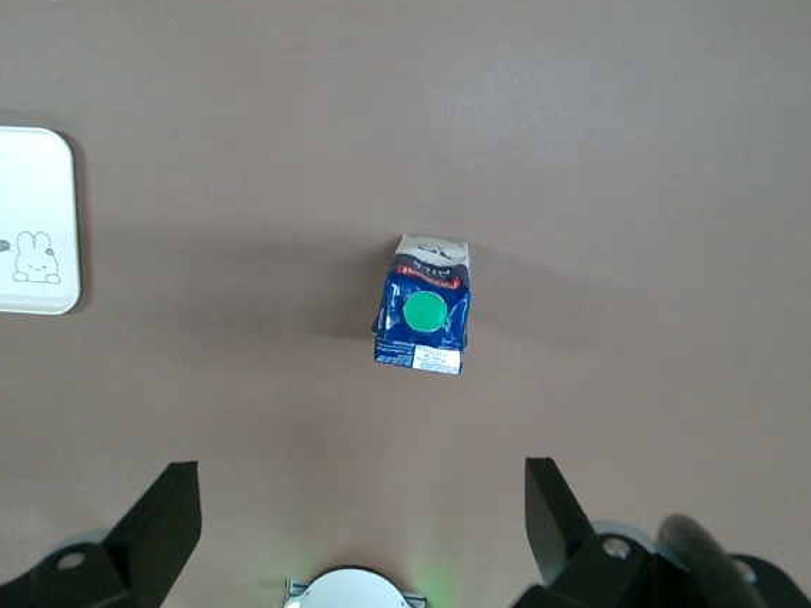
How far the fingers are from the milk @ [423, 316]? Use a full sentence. Measured at the fingertips, my distance to the milk @ [423, 316] is 0.280 m.
